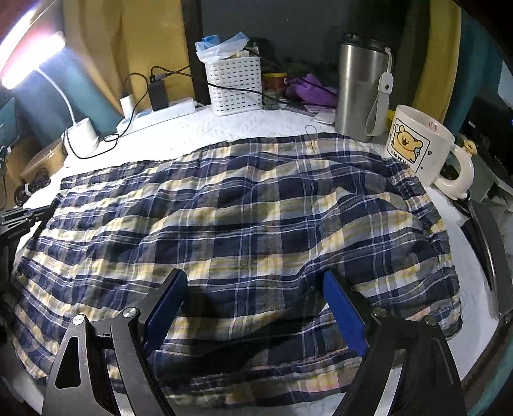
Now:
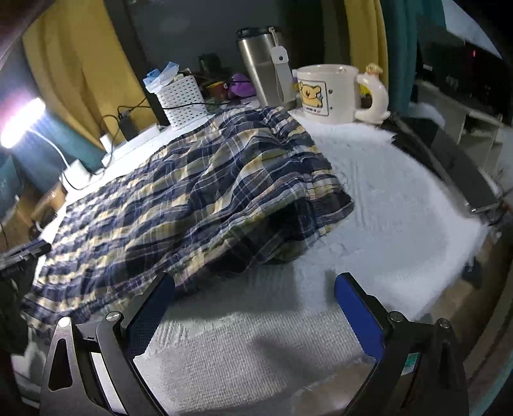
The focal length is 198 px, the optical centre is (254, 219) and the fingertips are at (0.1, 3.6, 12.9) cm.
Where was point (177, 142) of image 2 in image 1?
[248, 145]
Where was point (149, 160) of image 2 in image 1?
[199, 156]
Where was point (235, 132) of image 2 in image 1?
[360, 182]
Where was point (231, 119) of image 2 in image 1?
[348, 155]
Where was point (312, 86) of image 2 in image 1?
[415, 139]
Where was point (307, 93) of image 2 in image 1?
[404, 141]
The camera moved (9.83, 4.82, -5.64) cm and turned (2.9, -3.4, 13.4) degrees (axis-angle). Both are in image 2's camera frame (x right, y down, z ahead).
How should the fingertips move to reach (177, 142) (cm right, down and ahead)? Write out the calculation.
Same point in image 1: (248, 145)
Lens distortion: too large to triangulate
Depth by eye ~ 25.4 cm
Right of the camera ~ -11.1 cm
Down from the camera ~ -11.0 cm
From the fingertips = (right, down, depth) - fingertips = (-11.1, -11.0, 25.4) - (0.1, 3.6, 12.9) = (-11.2, -14.6, 12.5) cm
Between the fingers? no
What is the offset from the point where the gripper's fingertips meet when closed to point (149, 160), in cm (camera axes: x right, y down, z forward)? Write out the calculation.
Same point in image 1: (199, 156)
Lens distortion: too large to triangulate
Depth by eye ~ 26.6 cm
Right of the camera ~ -16.3 cm
Down from the camera ~ -9.1 cm
From the fingertips = (right, down, depth) - fingertips = (-16.3, -9.1, 26.6) - (0.1, 3.6, 12.9) = (-16.4, -12.7, 13.7) cm
Between the fingers? no
